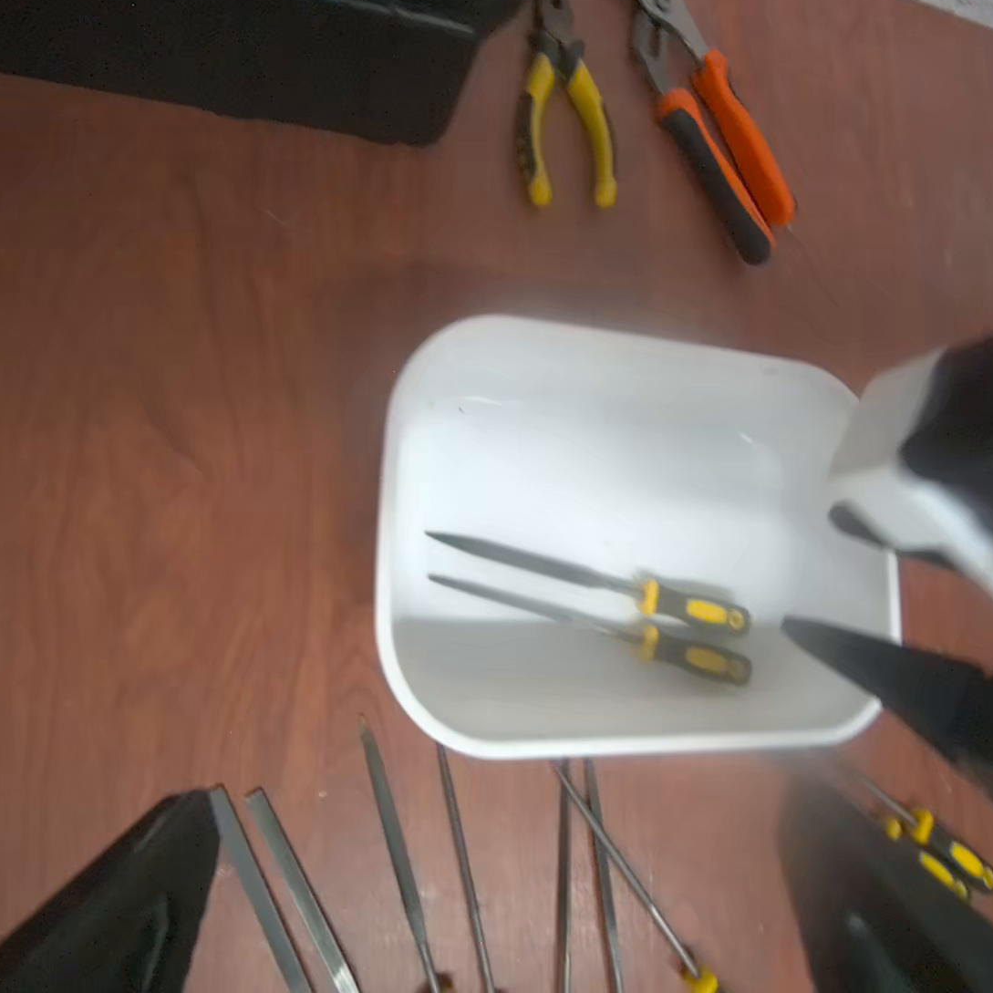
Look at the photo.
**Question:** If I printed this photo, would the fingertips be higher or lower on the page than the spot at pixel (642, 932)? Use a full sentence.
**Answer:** In the photo, the fingertips appear higher than the spot at pixel (642, 932).

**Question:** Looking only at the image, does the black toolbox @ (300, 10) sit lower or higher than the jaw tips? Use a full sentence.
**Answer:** In the image, the black toolbox @ (300, 10) appears higher than the jaw tips.

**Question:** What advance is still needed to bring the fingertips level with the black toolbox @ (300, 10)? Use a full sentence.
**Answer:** For the fingertips to be even with the black toolbox @ (300, 10), the arm must advance 21.8 cm.

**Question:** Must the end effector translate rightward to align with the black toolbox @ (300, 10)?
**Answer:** no

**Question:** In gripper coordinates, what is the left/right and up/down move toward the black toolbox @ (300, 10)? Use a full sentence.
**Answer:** Aligning the claw with the black toolbox @ (300, 10) in the gripper frame takes 7.6 cm left and 12.6 cm up.

